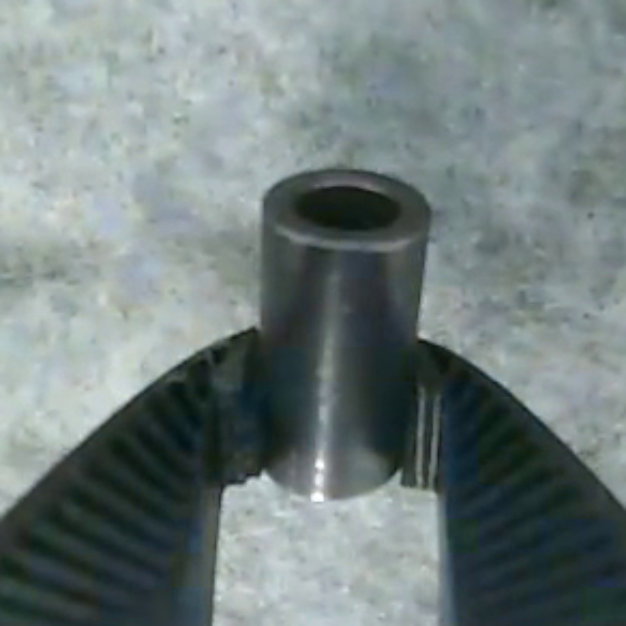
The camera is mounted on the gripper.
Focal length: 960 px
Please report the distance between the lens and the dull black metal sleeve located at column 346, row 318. 10.7 centimeters
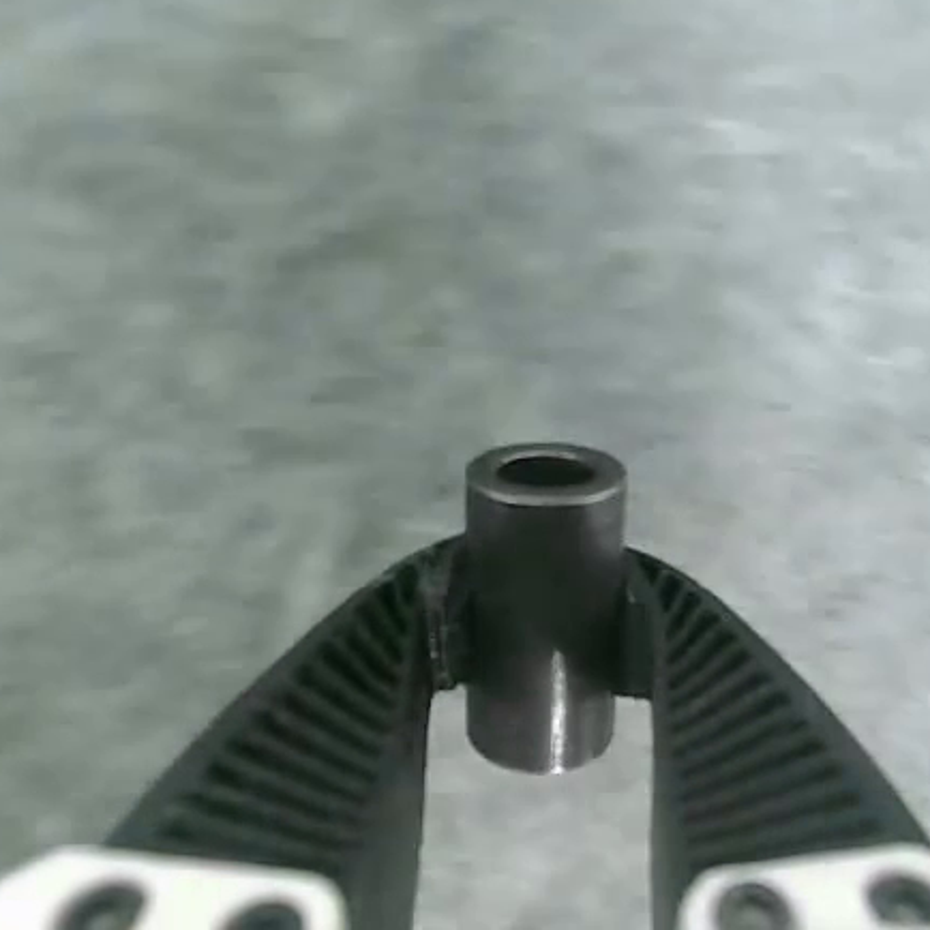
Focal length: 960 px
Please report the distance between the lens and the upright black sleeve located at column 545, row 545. 11.2 centimeters
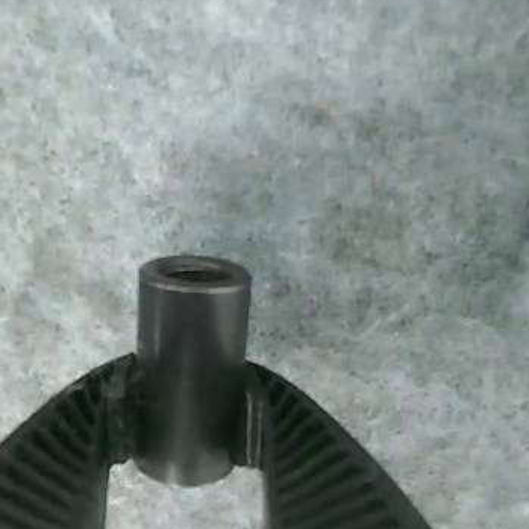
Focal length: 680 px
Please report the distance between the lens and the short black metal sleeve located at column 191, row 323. 10.9 centimeters
